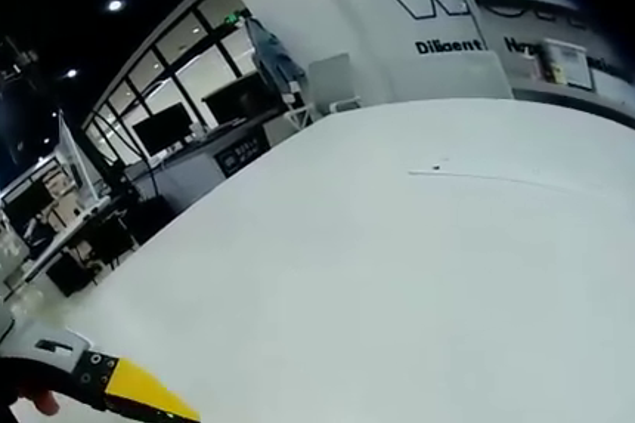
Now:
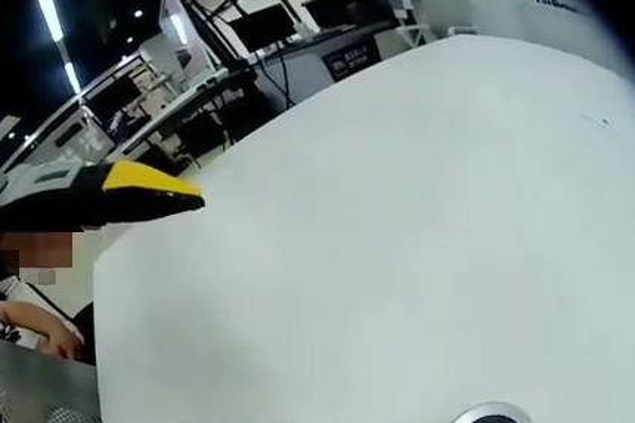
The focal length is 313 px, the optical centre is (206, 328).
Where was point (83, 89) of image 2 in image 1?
[2, 191]
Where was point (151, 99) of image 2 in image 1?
[63, 205]
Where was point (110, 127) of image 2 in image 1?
[25, 233]
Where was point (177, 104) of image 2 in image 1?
[69, 232]
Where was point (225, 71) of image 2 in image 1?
[107, 199]
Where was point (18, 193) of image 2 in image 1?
moved
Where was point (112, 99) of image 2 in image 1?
[29, 204]
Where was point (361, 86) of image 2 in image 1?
[219, 200]
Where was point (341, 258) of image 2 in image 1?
[155, 375]
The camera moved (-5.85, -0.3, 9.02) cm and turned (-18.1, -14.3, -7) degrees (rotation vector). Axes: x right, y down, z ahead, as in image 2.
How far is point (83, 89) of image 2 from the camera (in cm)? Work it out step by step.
In image 1: (2, 191)
Lens distortion: too large to triangulate
Estimated depth ≈ 364.8 cm
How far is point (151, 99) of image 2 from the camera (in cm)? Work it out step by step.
In image 1: (63, 205)
Lens distortion: too large to triangulate
Estimated depth ≈ 332.5 cm
